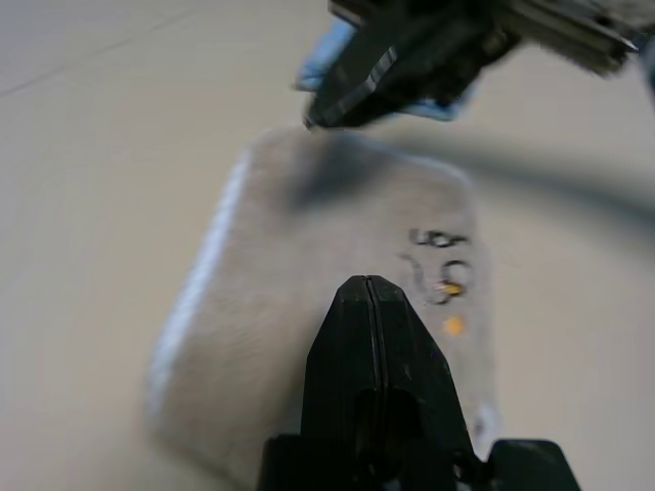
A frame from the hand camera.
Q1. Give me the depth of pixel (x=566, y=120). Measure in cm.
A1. Looks like 37.6 cm.

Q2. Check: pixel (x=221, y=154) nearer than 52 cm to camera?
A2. Yep.

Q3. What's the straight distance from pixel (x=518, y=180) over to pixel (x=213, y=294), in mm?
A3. Looks like 237 mm.

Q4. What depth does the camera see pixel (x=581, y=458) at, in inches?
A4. I'd estimate 6.5 in.

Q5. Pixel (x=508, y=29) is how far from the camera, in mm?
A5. The camera is 151 mm from pixel (x=508, y=29).

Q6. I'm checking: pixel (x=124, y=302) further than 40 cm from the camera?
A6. Nope.

